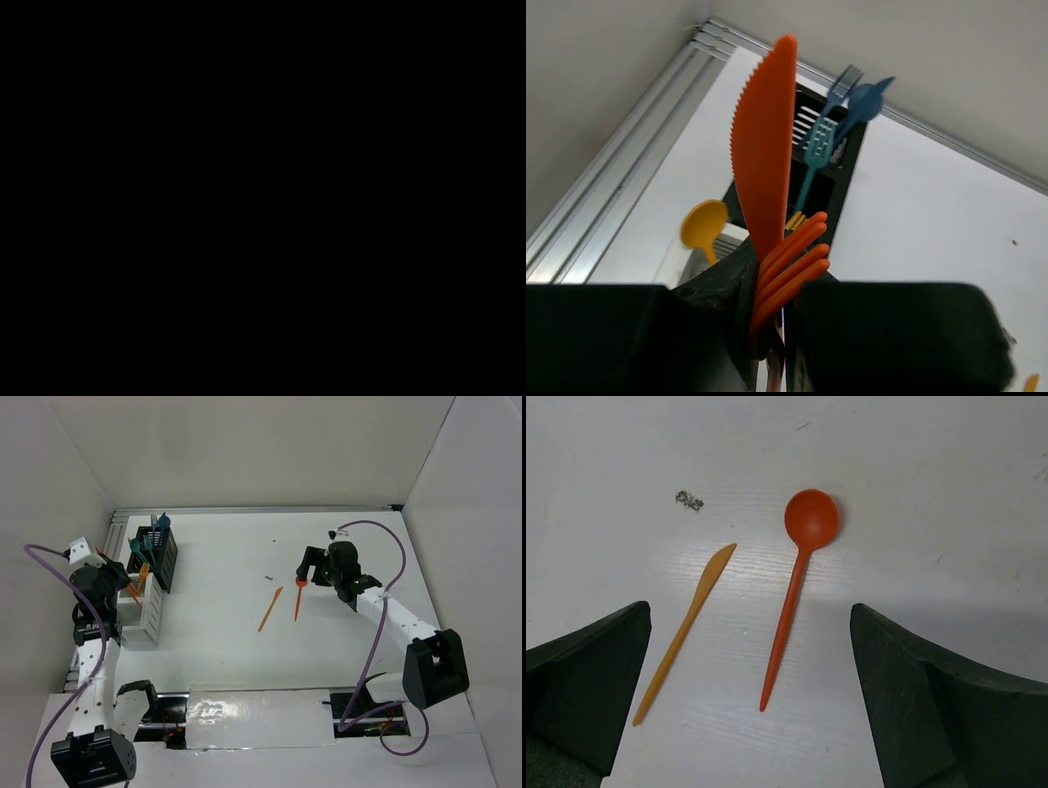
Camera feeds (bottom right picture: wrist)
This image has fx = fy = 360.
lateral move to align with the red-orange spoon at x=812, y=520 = Right: 42mm.
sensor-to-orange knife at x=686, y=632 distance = 310mm.
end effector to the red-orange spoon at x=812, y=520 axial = 117mm.
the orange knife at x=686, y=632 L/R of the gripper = Left.
